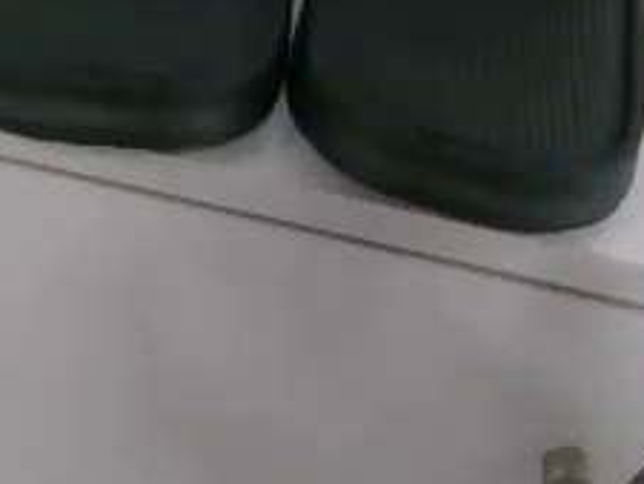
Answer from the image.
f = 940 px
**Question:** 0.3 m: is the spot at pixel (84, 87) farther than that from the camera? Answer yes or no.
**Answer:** No.

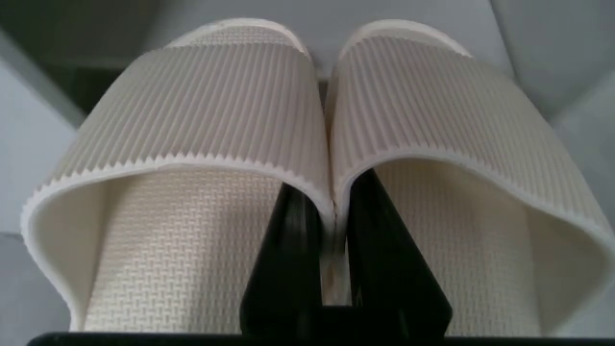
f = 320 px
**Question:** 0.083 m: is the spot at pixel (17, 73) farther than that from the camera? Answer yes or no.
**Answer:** Yes.

